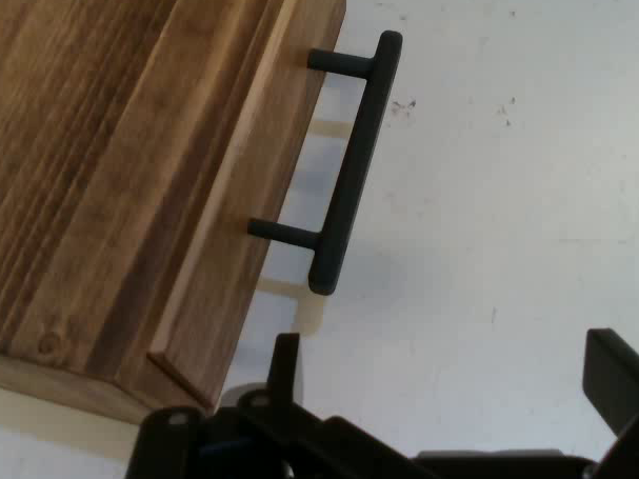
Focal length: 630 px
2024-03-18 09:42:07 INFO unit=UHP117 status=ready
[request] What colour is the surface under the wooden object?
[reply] The surface is white.
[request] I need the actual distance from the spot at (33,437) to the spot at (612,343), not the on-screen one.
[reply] 0.342 m
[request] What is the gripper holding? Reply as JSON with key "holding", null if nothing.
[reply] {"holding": null}
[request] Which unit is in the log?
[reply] UHP117
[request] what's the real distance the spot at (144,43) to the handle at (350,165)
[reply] 0.129 m
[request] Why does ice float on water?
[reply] Ice floats because it is less dense than liquid water.
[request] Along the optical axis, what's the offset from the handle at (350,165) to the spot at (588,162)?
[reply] 0.064 m
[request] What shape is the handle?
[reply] A straight bar on two posts
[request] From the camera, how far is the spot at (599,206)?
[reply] 0.421 m
